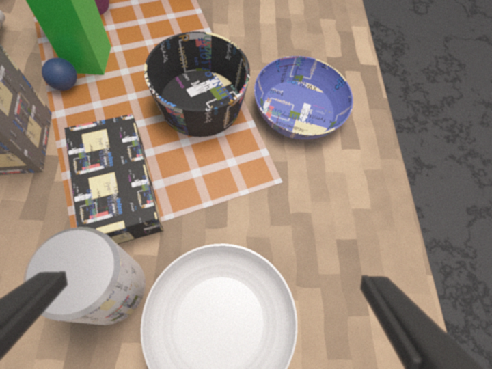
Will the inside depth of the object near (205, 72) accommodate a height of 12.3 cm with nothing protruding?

No

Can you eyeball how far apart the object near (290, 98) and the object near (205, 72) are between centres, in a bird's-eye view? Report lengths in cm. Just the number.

14.5

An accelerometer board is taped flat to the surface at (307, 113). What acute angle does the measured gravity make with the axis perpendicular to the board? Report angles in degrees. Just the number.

0

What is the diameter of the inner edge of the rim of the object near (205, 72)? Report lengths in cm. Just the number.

12.7

